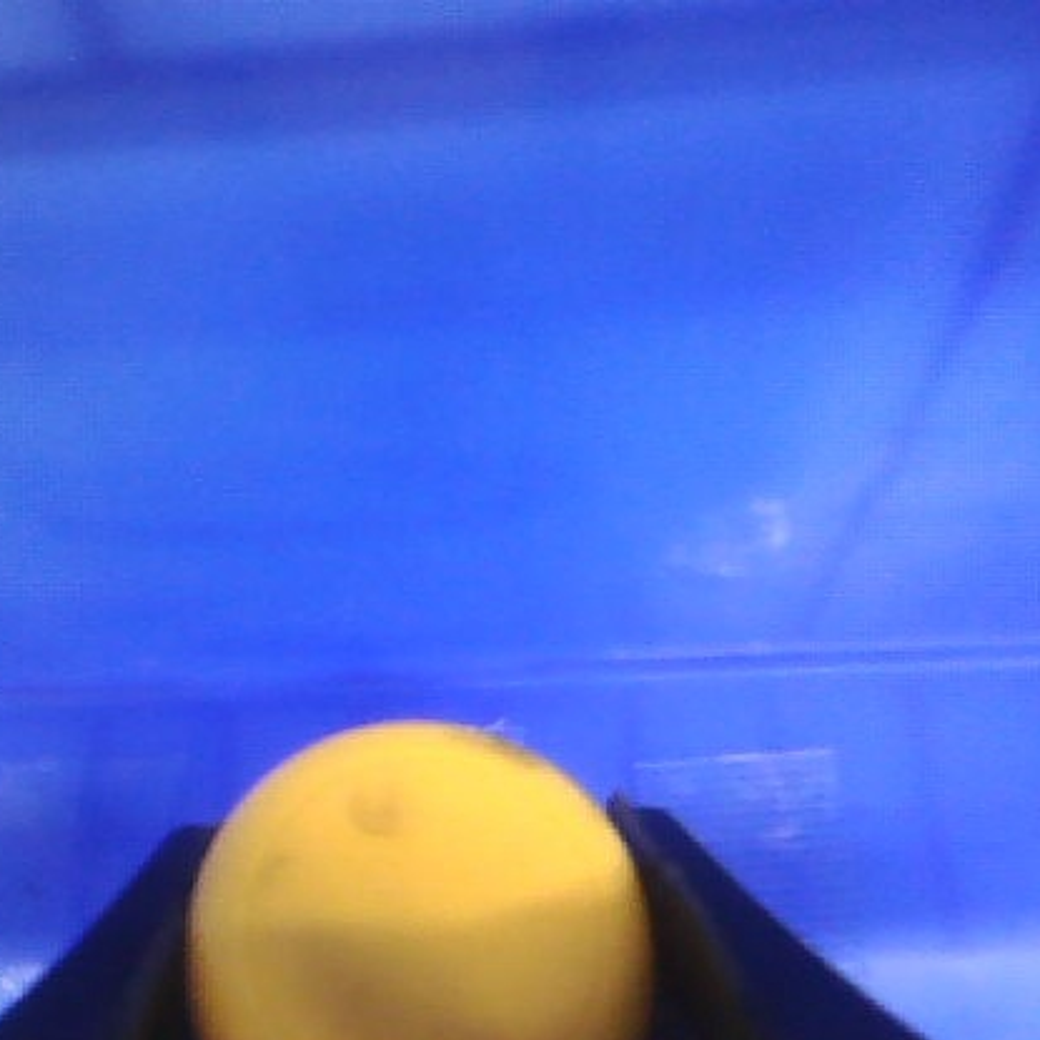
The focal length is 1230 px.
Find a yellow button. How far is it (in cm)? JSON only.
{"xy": [422, 966], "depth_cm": 9.4}
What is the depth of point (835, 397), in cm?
13.7
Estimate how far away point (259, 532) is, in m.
0.161
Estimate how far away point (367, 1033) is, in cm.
9.2
